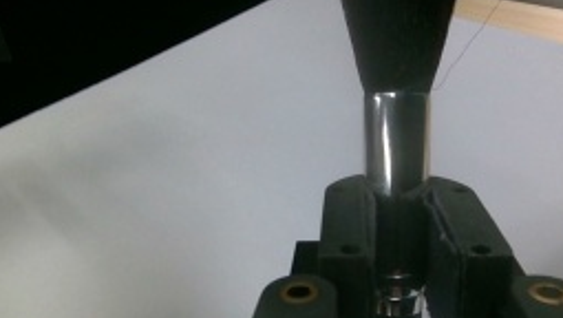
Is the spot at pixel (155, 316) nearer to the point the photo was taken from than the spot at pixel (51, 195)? yes
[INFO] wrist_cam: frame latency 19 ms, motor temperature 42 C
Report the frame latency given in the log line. The frame latency is 19 ms.
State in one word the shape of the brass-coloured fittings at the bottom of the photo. Round
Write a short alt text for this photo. A robot gripper holds a dark object with a shiny metal collar above a pale surface.
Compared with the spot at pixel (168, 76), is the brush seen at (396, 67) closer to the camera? yes
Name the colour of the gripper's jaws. Dark grey or black
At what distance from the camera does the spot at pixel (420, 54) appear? 2.9 in
